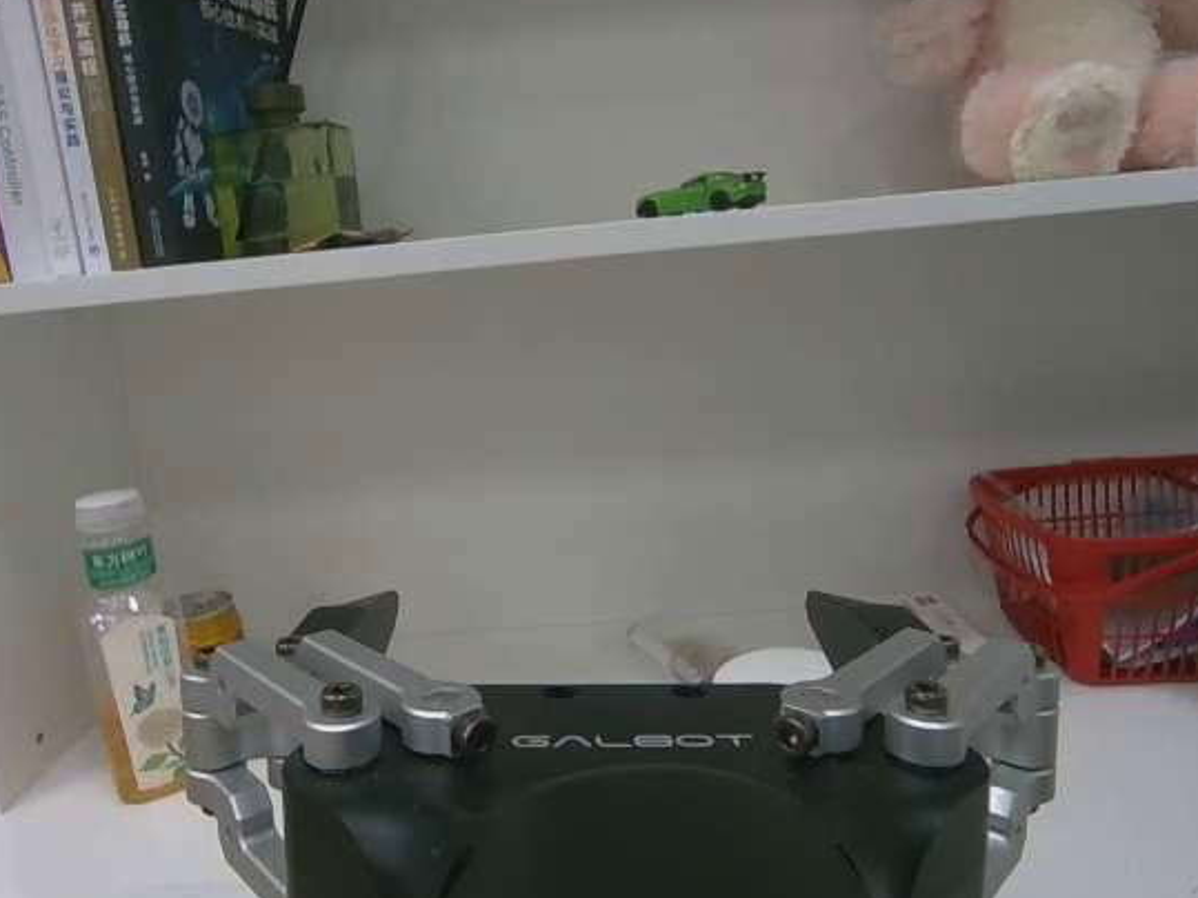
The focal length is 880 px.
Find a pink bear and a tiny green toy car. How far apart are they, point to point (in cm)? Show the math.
Pink bear: pixel (1052, 16), depth ≈ 55.0 cm
Tiny green toy car: pixel (725, 190), depth ≈ 51.5 cm
Difference across the image ≈ 24.6 cm
Depth difference = 55.0 - 51.5 = 3.5 cm
Total distance = √(difference across the image² + depth difference²) = √(24.6² + 3.5²) = 24.8 cm
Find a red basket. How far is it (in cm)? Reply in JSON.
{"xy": [1112, 572], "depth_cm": 57.6}
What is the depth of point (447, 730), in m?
0.133
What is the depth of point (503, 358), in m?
0.746
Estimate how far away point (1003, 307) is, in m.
0.717
